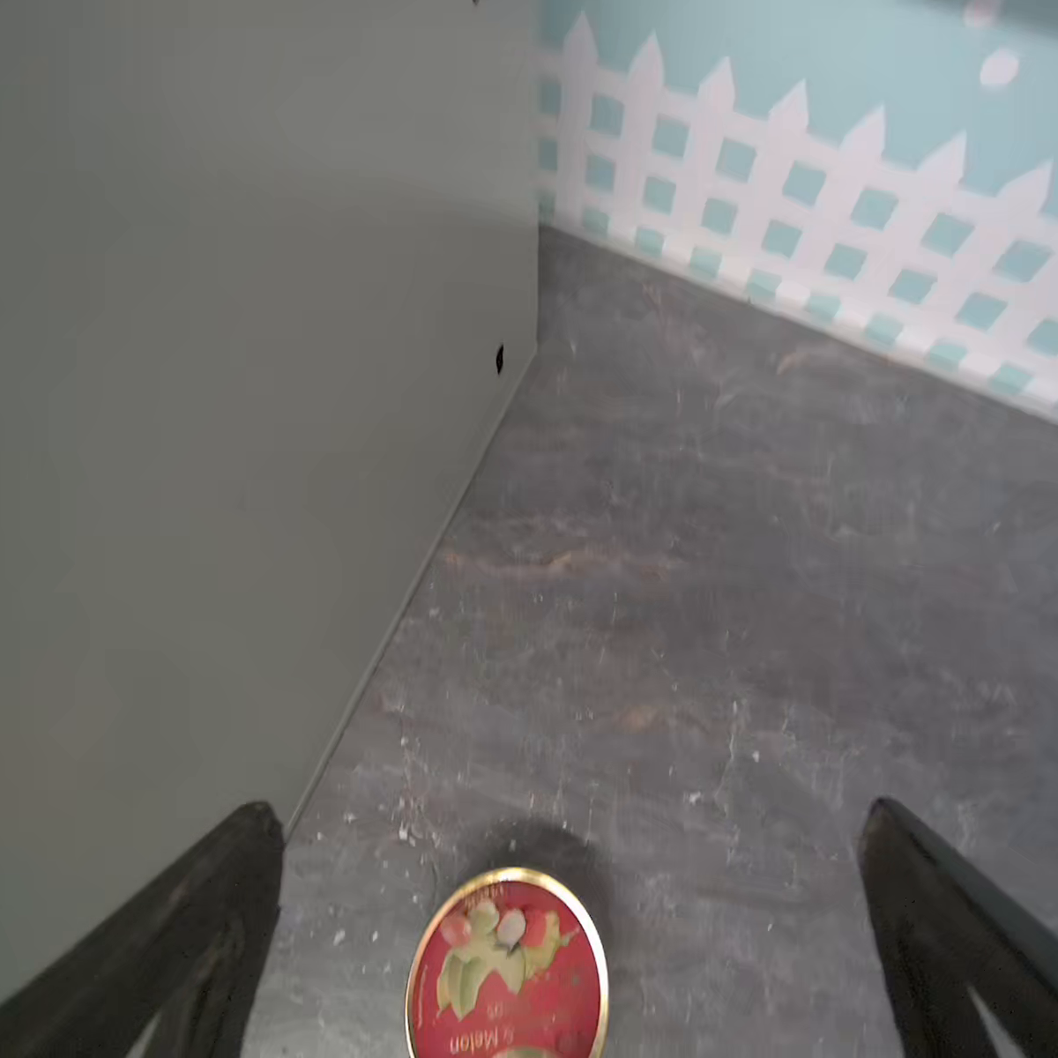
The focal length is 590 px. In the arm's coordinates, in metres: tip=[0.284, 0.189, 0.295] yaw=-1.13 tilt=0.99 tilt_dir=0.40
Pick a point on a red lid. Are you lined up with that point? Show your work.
Red lid: pixel (510, 966)
Spot straight below the gripper: (538, 863)
Offset right in the image ≈ -0.014 m
Offset up in the image ≈ -0.042 m
Image right, in the arm's axes = (cos(yaw), sin(yaw)) = (cos(-1.13), sin(-1.13)) = (0.427, -0.904)
Image up, in the arm's axes = (-sin(yaw), cos(yaw)) = (0.904, 0.427)
Move = offset right * image right + offset up * image up = -0.014 * (0.427, -0.904) + (-0.042) * (0.904, 0.427) = (-0.044, -0.005) m
Goal = tip + move = (0.284, 0.189) + (-0.044, -0.005) = (0.240, 0.184) m
Distance to move = sqrt((-0.044)^2 + (-0.005)^2) = 0.044 m
Lined up (within 0.02 m)? 0.044 >= 0.02, so no
